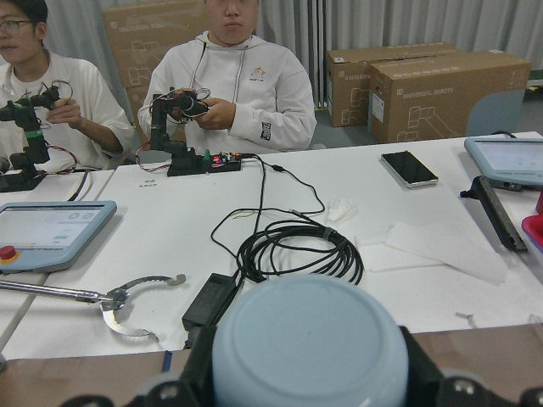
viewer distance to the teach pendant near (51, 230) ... 0.82 metres
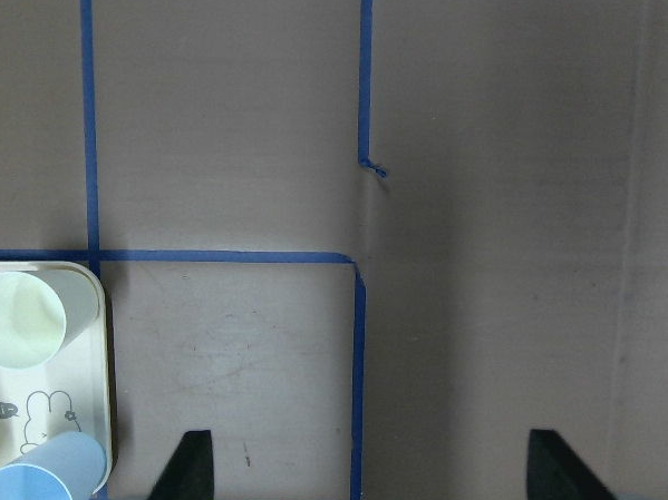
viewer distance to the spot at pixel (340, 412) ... 0.48 metres
